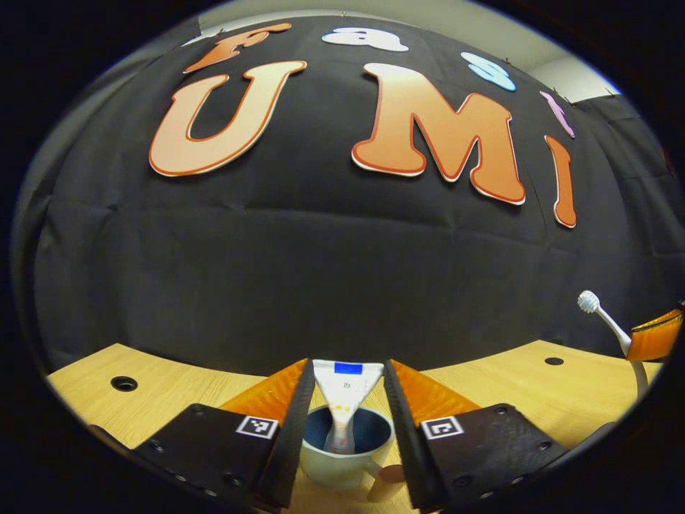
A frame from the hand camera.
Operator: Range to the spot at pixel (397, 298)?
a. 22.2 cm b. 37.5 cm
Robot: b.
Operator: The spot at pixel (258, 400) or the spot at pixel (240, 333), farther from camera?
a. the spot at pixel (240, 333) b. the spot at pixel (258, 400)
Robot: a.
Operator: Depth to the spot at pixel (195, 329), please.
a. 32.9 cm b. 71.6 cm
Robot: a.
Operator: Please determine how far apart the spot at pixel (240, 333) and the spot at pixel (383, 200) are.
a. 34.3 cm b. 18.0 cm
Robot: a.
Operator: The spot at pixel (394, 280) — depth?
a. 36.9 cm b. 18.6 cm
Robot: a.
Operator: Report the depth value at the spot at pixel (383, 200).
a. 16.8 cm b. 49.8 cm c. 34.7 cm d. 24.1 cm
Robot: c.
Operator: distance from camera to the spot at pixel (453, 258)?
a. 38.0 cm b. 13.9 cm c. 23.0 cm
Robot: a.
Operator: Give the 3D distance separating the spot at pixel (258, 400) and the spot at pixel (394, 280).
a. 16.4 cm b. 32.0 cm c. 62.5 cm d. 122.0 cm
Robot: b.
